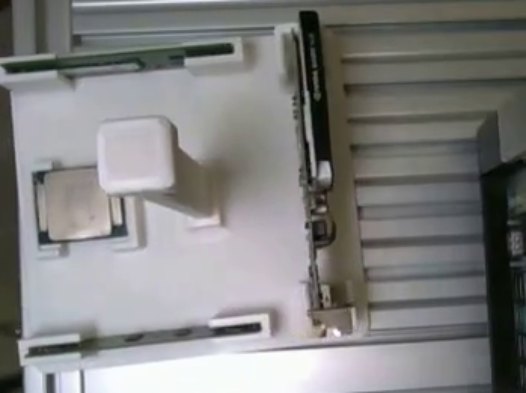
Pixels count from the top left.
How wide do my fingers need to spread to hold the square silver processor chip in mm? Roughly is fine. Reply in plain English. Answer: The real-world width of the square silver processor chip is close to 50 mm.
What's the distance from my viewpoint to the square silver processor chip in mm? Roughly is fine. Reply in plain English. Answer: The distance between the lens and the square silver processor chip is 351 mm.
